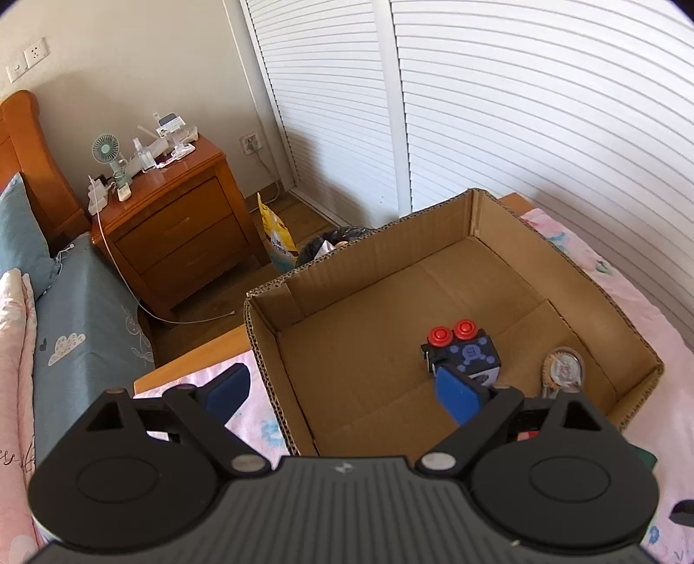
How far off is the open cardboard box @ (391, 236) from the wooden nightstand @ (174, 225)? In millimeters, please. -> About 818 mm apart.
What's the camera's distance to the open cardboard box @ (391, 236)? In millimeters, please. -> Its depth is about 290 mm.
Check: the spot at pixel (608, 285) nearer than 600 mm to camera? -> Yes.
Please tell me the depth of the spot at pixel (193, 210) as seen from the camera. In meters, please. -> 0.887 m.
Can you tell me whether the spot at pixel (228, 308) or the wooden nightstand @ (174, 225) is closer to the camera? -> I'd say the wooden nightstand @ (174, 225).
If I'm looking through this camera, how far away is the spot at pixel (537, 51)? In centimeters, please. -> The depth is 29.1 cm.
